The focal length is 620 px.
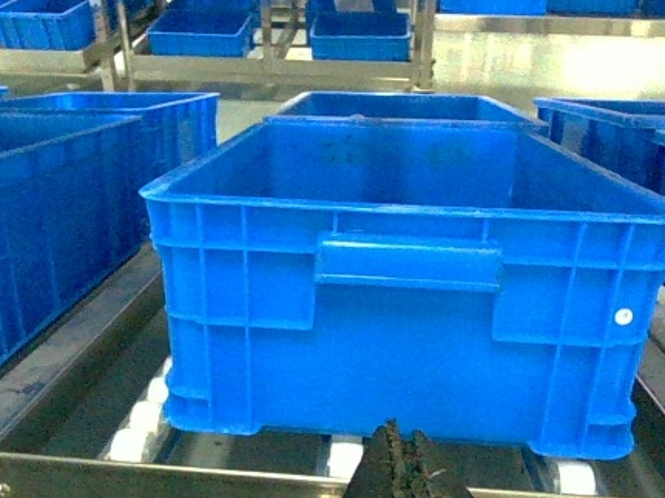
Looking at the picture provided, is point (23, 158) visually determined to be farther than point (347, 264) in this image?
Yes

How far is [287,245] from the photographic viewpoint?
355mm

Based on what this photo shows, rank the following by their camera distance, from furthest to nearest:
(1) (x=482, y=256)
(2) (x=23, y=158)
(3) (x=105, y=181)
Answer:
(3) (x=105, y=181)
(2) (x=23, y=158)
(1) (x=482, y=256)

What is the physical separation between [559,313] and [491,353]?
4.6 centimetres

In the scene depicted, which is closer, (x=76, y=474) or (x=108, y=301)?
(x=76, y=474)

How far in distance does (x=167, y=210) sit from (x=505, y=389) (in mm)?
231

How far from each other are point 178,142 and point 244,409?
0.650m

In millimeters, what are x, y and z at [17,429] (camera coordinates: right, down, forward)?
(-200, 115, 381)

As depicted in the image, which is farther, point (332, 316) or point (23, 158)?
point (23, 158)

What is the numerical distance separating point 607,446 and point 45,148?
49.9 cm

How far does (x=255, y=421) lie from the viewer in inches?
15.71

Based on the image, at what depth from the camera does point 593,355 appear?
14.58 inches

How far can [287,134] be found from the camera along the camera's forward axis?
2.417ft

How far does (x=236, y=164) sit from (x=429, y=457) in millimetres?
508

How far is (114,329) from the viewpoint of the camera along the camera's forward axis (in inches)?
20.70

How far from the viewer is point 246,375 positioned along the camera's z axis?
386 mm

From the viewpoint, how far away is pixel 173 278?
1.225 feet

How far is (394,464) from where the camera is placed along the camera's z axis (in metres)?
0.082

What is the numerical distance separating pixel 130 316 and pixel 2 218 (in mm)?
139

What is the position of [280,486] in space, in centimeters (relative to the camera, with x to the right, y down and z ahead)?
(-2.9, 13.3, 33.5)

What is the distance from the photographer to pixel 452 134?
73.5 centimetres

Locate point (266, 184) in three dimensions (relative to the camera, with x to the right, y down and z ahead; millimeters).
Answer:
(-77, -74, 725)

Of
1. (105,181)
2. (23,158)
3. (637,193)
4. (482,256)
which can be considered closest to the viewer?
(482,256)
